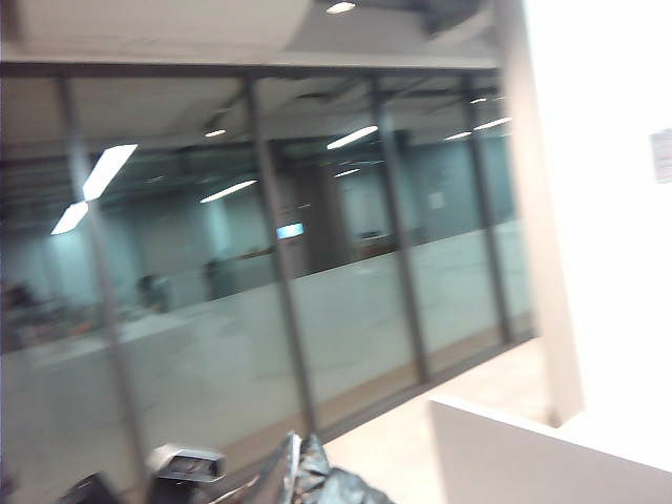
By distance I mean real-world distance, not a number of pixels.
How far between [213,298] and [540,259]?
208.9 cm

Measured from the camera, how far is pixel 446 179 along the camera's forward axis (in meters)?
4.04

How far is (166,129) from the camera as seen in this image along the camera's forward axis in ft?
10.39

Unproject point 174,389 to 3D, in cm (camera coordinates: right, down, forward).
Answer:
(-99.8, 82.6, 286.0)

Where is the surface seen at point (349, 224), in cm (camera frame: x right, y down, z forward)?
(5.5, -20.3, 367.0)

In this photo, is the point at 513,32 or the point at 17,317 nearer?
the point at 513,32

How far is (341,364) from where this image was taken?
3.44m

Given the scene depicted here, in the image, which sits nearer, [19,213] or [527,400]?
[19,213]

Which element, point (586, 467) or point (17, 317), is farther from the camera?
point (17, 317)

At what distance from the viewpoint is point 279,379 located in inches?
126.01

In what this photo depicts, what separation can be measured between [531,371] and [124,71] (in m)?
3.49

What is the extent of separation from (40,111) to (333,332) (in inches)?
89.57

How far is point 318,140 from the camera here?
3.54 meters

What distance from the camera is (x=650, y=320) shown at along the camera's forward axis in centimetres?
186.0

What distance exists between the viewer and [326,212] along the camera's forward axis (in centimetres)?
359.7

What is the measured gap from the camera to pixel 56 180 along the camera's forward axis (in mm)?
2830

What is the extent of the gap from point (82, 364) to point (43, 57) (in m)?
1.63

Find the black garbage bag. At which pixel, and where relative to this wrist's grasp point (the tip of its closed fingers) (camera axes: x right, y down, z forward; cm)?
[310, 478], offset (0.4, 0.0, -1.7)
